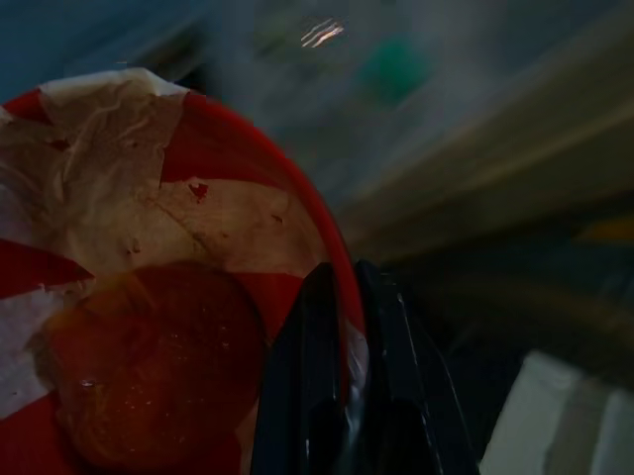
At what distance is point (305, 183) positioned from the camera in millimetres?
82

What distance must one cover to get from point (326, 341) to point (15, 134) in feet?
0.293

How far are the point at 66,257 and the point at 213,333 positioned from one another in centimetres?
5.8

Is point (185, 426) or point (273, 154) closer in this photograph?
point (273, 154)

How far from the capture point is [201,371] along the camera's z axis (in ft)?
0.419

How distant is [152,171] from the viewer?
12.3cm

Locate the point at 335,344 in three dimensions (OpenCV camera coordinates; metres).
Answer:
(0.002, 0.020, 0.073)

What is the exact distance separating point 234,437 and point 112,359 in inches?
1.78

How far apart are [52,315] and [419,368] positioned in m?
0.126

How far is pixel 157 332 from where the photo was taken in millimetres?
128

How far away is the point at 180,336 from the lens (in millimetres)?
129

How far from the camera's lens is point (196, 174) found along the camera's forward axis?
124mm

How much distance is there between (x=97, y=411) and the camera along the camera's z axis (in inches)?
4.72

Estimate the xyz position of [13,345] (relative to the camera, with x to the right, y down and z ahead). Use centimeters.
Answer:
(-9.8, 3.5, 12.8)

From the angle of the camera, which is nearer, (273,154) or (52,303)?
(273,154)

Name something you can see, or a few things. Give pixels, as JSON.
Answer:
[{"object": "red bowl", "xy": [150, 278]}]

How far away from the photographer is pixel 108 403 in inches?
4.73

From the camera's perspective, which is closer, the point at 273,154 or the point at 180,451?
the point at 273,154
